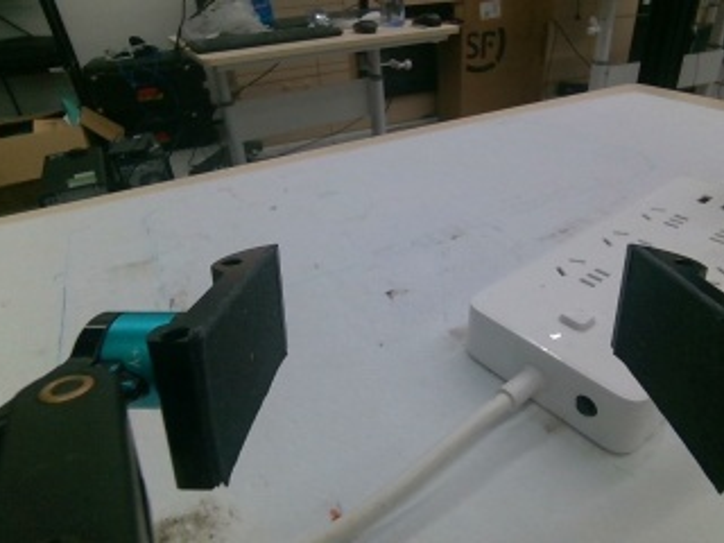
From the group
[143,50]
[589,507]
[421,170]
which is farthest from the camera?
[143,50]

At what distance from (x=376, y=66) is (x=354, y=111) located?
206 mm

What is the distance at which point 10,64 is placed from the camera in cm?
249.9

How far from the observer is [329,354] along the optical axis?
0.24 meters

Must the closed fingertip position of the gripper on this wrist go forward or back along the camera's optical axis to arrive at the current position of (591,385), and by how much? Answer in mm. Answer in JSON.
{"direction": "forward", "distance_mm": 62}

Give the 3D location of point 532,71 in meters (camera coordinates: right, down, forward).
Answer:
(0.938, -1.096, 2.591)

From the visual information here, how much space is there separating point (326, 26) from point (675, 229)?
4.856 ft

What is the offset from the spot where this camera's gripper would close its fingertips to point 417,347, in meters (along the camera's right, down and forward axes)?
(0.007, 0.031, 0.132)

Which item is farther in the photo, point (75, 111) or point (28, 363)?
point (75, 111)

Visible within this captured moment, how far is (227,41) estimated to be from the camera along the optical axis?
1.40m

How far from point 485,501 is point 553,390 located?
5.2 centimetres

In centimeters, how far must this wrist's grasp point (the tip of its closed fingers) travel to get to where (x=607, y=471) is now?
11.7

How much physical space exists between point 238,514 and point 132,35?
3.01m

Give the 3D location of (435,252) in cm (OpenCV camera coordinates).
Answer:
(4.9, -1.2, 31.5)

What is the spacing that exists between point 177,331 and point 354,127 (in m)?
2.21

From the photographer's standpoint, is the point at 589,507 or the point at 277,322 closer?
the point at 277,322

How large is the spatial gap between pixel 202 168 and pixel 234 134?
23.76 inches

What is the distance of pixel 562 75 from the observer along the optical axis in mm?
2599

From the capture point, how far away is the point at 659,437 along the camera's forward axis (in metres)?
0.18

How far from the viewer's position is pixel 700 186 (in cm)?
29.7

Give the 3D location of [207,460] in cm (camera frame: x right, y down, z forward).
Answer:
(-2.3, 2.8, 7.5)

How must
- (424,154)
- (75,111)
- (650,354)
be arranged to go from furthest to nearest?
(75,111)
(424,154)
(650,354)

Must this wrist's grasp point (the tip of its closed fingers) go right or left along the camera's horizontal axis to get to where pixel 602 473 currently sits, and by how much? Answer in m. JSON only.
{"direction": "right", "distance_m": 0.068}

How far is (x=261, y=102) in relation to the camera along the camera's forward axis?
186.3 cm

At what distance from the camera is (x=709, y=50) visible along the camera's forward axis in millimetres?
2169

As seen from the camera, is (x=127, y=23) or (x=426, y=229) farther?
(x=127, y=23)

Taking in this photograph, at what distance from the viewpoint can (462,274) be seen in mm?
291
